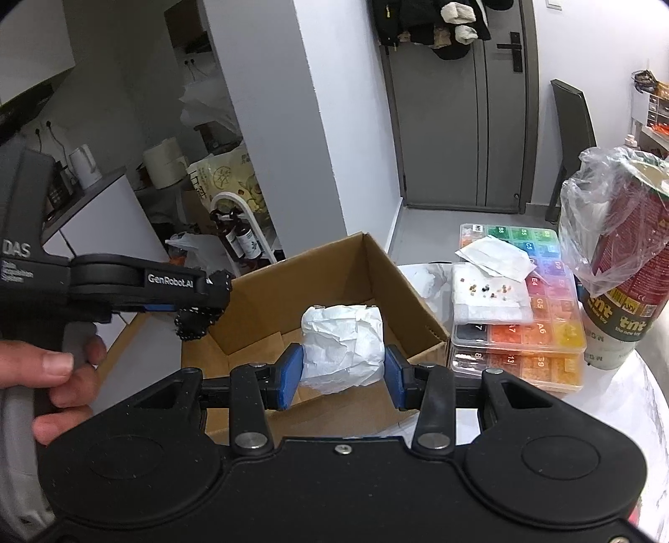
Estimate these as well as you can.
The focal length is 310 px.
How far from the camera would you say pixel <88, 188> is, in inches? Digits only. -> 48.1
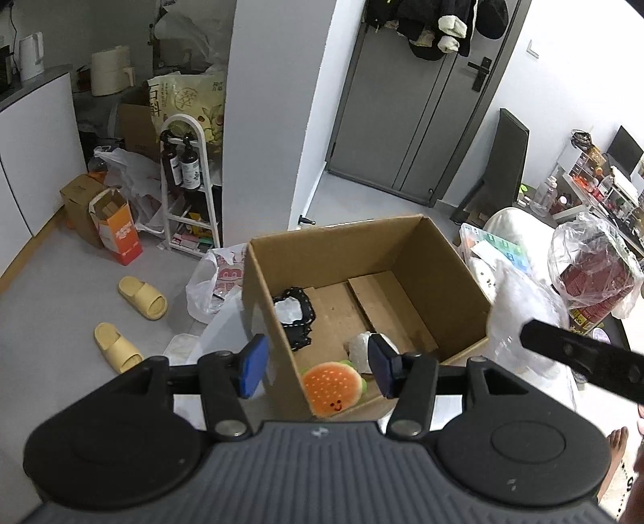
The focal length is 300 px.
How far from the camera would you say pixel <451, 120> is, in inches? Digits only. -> 56.2
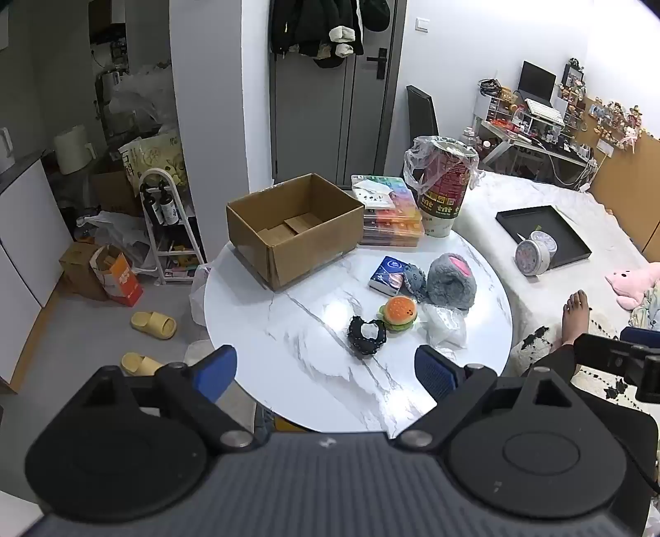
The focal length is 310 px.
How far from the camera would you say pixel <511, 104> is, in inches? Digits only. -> 61.6
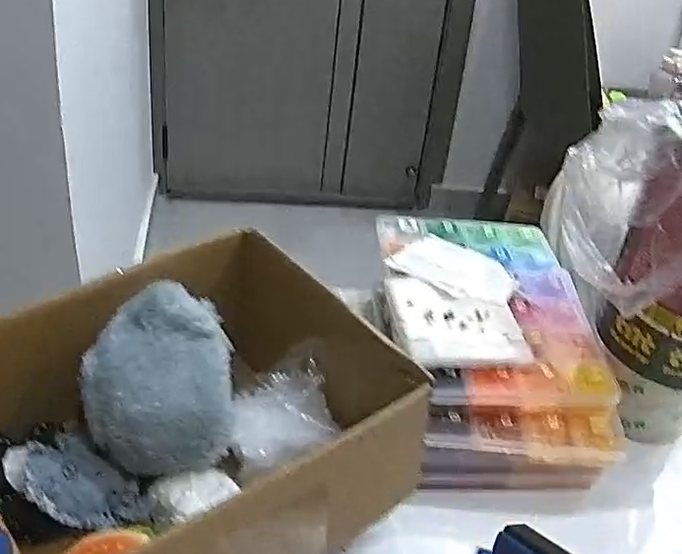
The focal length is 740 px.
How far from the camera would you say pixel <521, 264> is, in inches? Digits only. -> 20.1
